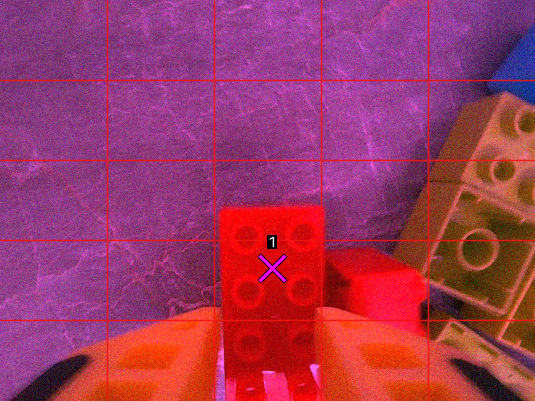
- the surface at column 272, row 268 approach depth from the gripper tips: 0.9 centimetres
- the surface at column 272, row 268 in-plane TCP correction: 0.1 centimetres to the right; 1.2 centimetres up
